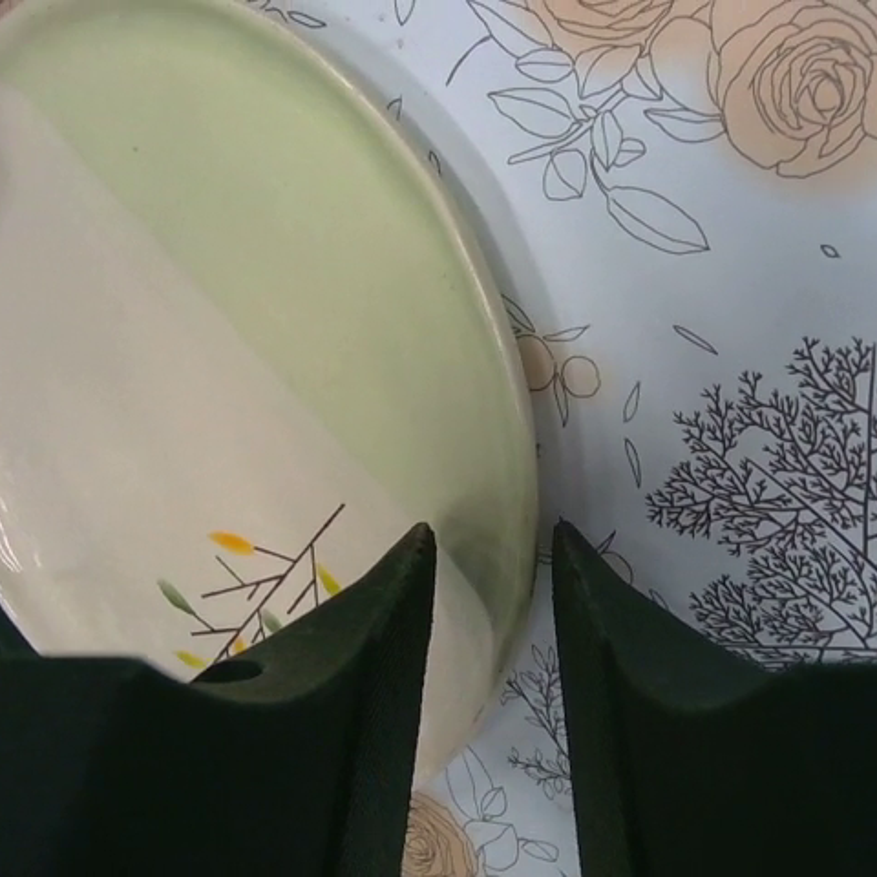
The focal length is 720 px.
the plate at pixel (209, 366) depth along approach from the jaw tips:
5 cm
the plate at pixel (209, 366) left/right from fingers:
left by 7 cm
